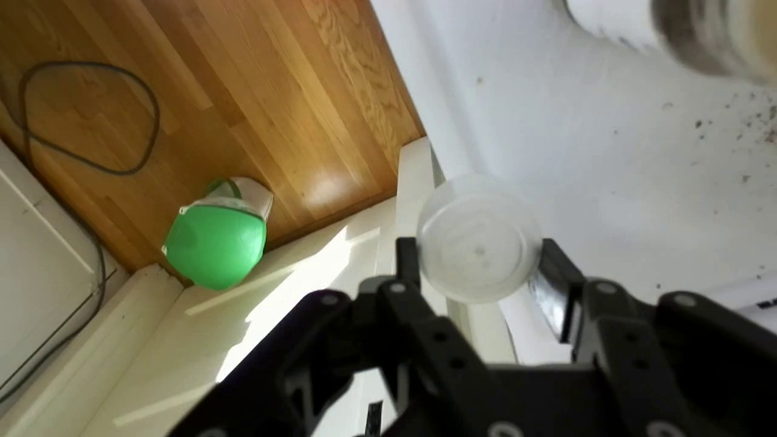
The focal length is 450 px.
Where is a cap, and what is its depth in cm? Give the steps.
Location: (479, 243)
Opposite edges: (472, 174), (486, 302)
Size in the image = √((486 - 472)² + (302 - 174)²) = 129 px
Physical size ≈ 4.7 cm
Distance = focal length · physical size / size in the image = 450 · 4.7 / 129 = 16.4 cm
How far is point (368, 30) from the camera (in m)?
1.09
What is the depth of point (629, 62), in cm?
18.1
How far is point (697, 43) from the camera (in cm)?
9.0
